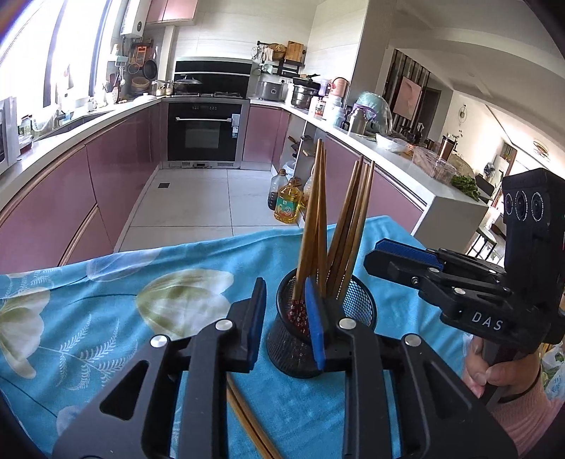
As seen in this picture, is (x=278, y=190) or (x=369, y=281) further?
(x=278, y=190)

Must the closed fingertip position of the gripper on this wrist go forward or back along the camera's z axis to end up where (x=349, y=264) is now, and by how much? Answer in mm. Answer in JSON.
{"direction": "forward", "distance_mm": 65}

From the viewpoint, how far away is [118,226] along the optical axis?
105.7cm

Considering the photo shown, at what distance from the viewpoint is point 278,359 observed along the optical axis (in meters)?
0.194

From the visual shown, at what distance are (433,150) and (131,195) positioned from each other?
10.137 feet

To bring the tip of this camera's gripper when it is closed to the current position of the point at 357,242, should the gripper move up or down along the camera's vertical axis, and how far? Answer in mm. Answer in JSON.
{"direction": "up", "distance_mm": 21}

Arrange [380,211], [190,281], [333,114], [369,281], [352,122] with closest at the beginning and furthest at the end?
[190,281] < [369,281] < [380,211] < [352,122] < [333,114]

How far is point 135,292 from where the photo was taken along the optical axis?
0.224 m

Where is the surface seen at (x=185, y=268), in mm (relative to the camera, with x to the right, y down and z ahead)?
(-139, 57, 278)

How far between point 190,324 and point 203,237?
1252mm

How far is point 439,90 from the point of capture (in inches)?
111.09

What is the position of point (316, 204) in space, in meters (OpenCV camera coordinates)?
(0.027, -0.020, 0.184)

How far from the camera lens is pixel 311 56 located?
1.936 m

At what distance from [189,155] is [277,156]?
3.139ft

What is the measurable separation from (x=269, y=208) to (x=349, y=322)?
175.0 cm

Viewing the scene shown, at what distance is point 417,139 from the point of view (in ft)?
7.080

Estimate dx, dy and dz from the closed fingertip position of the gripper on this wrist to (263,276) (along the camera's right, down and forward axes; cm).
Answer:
(-3.0, 3.3, 17.0)

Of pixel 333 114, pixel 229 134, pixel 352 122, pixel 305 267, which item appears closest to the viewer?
pixel 305 267

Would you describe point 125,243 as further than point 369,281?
Yes

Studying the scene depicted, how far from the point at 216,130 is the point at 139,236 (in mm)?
1319

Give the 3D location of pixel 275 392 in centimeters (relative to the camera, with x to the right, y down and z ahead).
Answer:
(-1.0, 16.8, 17.7)

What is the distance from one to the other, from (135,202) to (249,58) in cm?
205.5

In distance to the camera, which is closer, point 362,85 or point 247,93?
point 362,85

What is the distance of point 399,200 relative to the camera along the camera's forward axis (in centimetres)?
70.5

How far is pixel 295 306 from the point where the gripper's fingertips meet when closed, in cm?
6.1

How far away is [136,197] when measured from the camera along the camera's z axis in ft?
4.562

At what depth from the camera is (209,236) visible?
1.416 meters
